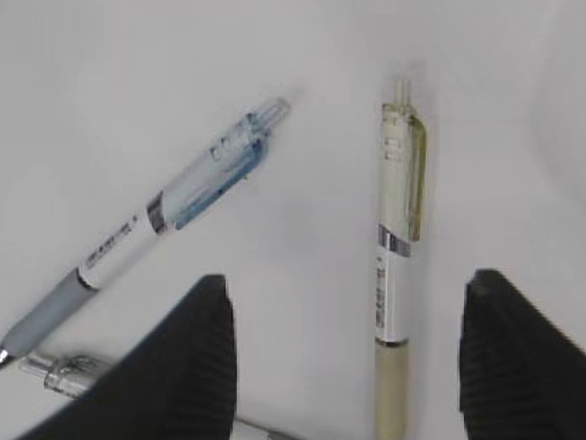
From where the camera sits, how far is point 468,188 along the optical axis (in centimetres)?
24.4

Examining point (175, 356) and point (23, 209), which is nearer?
point (175, 356)

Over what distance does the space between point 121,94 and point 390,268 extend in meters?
0.114

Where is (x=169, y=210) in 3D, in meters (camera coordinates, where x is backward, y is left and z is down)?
(-0.251, 0.043, -0.004)

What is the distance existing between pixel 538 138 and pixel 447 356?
0.087 meters

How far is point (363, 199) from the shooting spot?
0.821 ft

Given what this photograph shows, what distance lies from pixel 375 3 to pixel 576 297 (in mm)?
127

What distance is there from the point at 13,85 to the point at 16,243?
0.191ft

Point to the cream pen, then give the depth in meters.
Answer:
(395, 259), 0.244 meters

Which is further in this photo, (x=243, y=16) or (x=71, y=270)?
(x=71, y=270)

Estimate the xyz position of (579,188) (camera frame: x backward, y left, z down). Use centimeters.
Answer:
(-23.8, -10.1, -1.1)

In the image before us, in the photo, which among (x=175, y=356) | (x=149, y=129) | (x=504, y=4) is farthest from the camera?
(x=149, y=129)

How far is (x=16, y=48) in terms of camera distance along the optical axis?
254 millimetres

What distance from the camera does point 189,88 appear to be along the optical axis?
0.249m

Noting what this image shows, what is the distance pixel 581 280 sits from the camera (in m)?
0.246

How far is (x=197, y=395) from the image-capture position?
9.7 centimetres

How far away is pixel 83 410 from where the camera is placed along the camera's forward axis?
0.272 feet

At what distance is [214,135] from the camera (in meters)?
0.251
